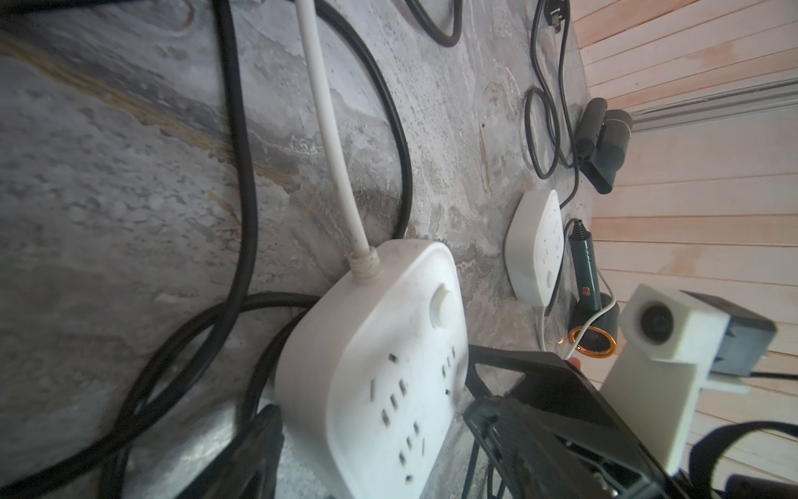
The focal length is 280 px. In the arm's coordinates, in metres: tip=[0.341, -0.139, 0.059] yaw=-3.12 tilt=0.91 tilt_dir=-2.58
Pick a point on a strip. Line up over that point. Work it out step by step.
Strip: at (375, 379)
Where the gripper would land: (385, 409)
Gap right in the picture ≈ -0.005 m
Gap up in the picture ≈ 0.011 m
Picture right, in the arm's axes = (cos(yaw), sin(yaw)) = (cos(-3.12), sin(-3.12)) = (-1.000, -0.022)
Picture up, in the arm's axes = (-sin(yaw), cos(yaw)) = (0.022, -1.000)
Move = gap right · picture right + gap up · picture up = -0.005 · (-1.000, -0.022) + 0.011 · (0.022, -1.000) = (0.005, -0.011) m
New position = tip + move = (0.341, -0.139) + (0.005, -0.011) = (0.346, -0.150) m
Length of the move = √(0.005² + (-0.011)²) = 0.012 m
Lined up before moving (within 0.02 m)? 0.012 < 0.02, so yes
